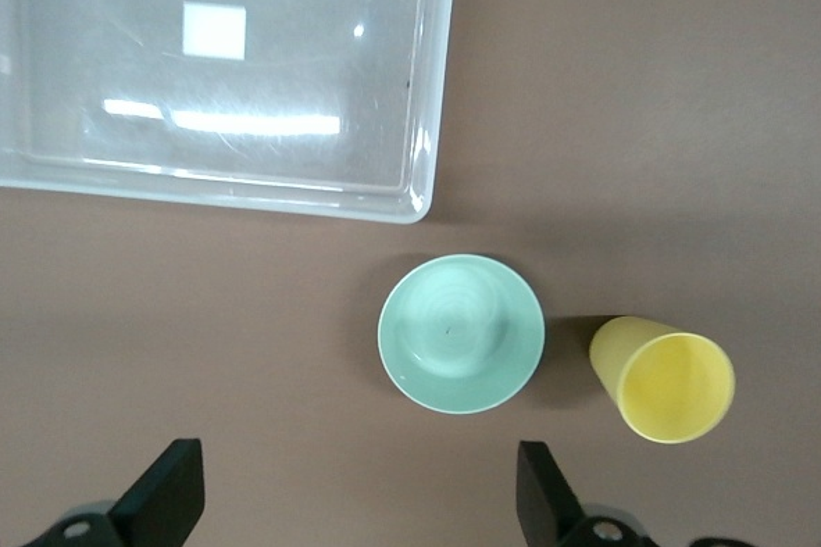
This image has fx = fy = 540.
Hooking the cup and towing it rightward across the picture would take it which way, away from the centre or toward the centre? away from the centre
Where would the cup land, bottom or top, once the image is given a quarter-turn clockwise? bottom
